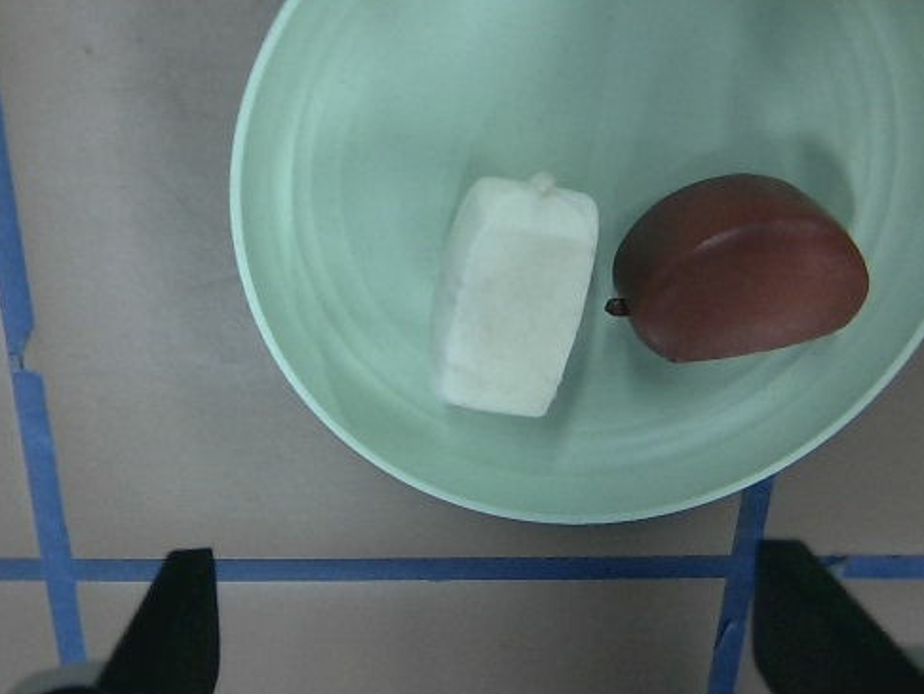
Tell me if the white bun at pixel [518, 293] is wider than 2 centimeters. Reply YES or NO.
YES
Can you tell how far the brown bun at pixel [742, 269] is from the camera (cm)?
22.7 centimeters
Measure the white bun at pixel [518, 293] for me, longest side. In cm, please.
6.3 centimeters
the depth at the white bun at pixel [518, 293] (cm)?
22.2 centimeters
